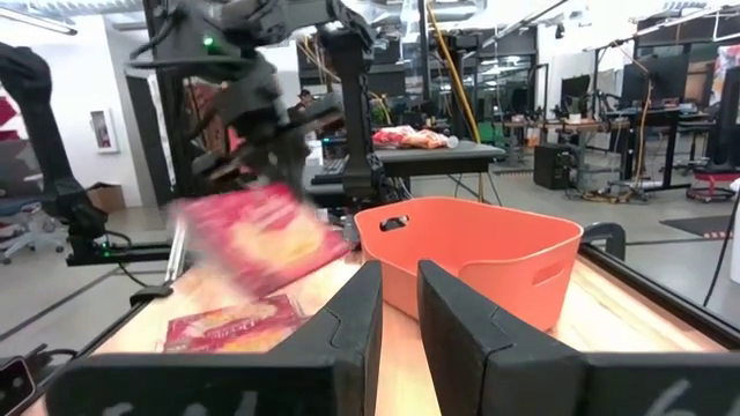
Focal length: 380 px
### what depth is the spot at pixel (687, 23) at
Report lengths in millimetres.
Looks like 4360 millimetres.

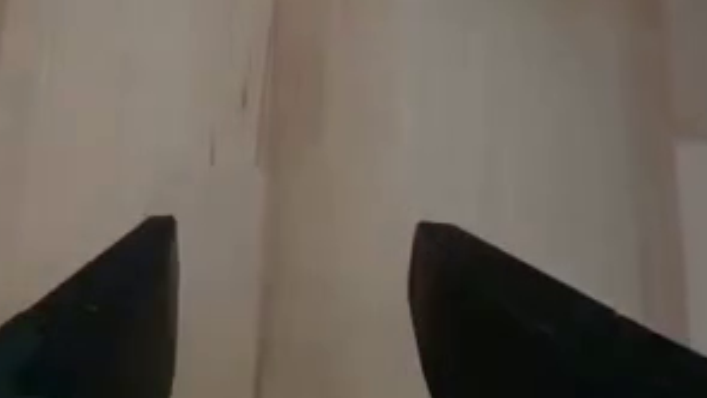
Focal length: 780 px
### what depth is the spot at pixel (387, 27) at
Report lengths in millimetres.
Looks like 290 millimetres.

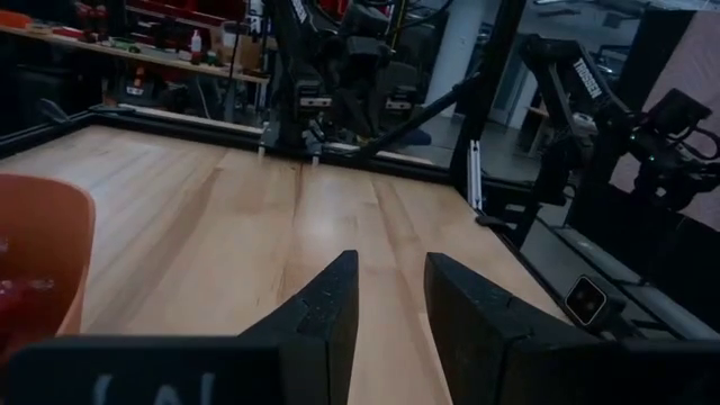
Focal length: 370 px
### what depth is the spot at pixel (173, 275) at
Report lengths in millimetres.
Looks like 346 millimetres.

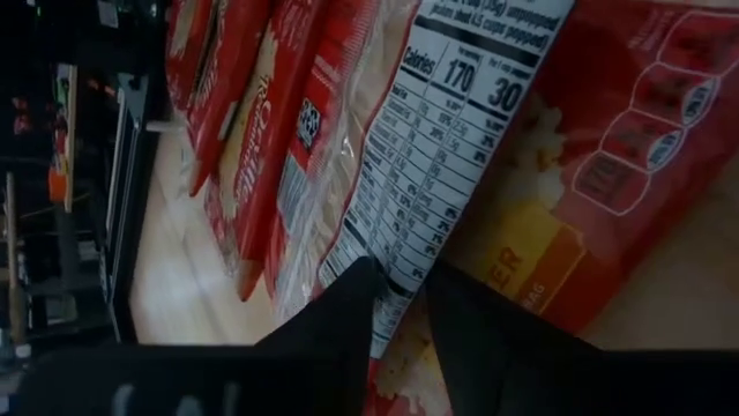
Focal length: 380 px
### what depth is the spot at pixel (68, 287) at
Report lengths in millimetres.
Looks like 3067 millimetres.

